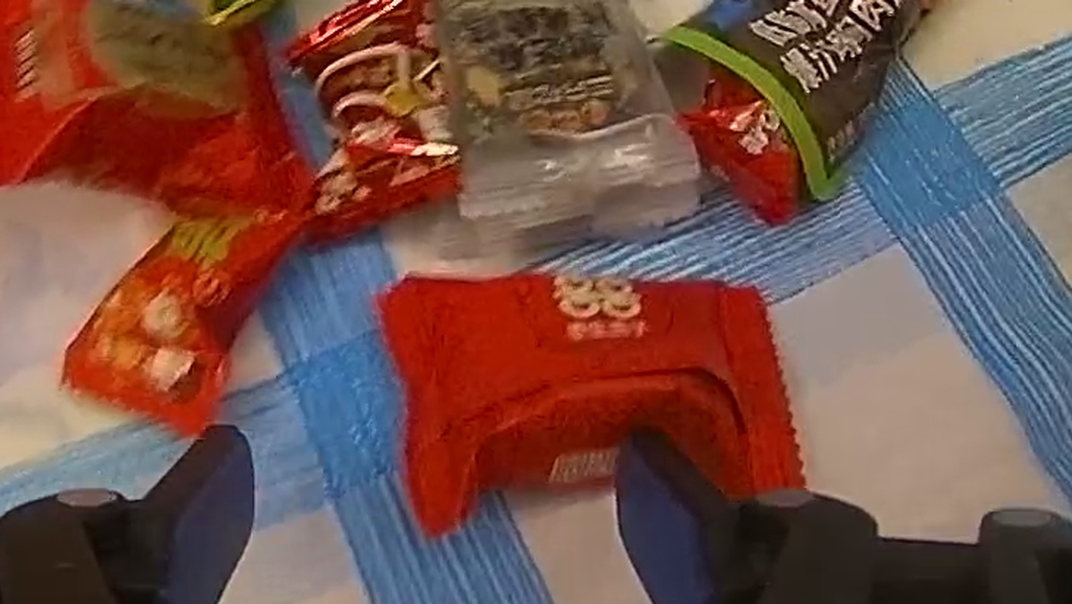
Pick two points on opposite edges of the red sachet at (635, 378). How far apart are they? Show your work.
Physical size ≈ 6.3 cm
Endpoints: (408, 407), (778, 360)
Apparent size = sqrt((778 - 408)^2 + (407 - 360)^2) = 373 px
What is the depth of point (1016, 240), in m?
0.195
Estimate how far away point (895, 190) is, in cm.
20.4
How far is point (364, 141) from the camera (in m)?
0.199
